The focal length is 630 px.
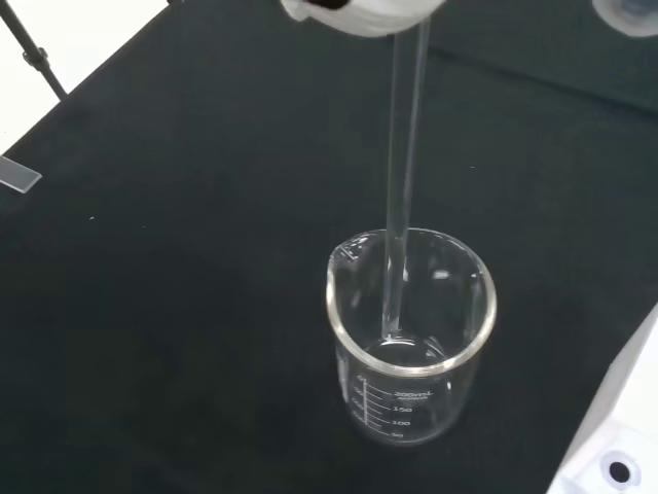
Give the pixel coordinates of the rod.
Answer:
(401, 185)

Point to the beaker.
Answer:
(411, 351)

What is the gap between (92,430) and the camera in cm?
32.7

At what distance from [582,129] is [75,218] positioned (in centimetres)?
34.4

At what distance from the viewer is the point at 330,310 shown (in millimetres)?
248

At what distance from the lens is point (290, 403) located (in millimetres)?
330

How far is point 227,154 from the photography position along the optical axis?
43.5 centimetres

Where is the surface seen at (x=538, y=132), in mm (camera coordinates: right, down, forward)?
(142, -80, 436)

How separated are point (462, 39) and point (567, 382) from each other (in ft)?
0.94

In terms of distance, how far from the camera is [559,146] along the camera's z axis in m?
0.43

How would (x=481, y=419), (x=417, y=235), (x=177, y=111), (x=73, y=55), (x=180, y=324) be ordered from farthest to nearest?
(x=73, y=55) → (x=177, y=111) → (x=180, y=324) → (x=481, y=419) → (x=417, y=235)

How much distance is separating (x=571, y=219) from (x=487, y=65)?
0.496 ft

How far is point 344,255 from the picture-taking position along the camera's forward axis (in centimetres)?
26.9

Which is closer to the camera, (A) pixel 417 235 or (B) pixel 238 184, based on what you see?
(A) pixel 417 235

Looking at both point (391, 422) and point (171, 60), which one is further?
point (171, 60)

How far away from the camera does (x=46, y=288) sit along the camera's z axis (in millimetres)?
378

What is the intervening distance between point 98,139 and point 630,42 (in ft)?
1.32

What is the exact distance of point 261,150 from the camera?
0.44 metres

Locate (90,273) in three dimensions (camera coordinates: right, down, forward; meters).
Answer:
(-0.146, 0.015, 0.383)
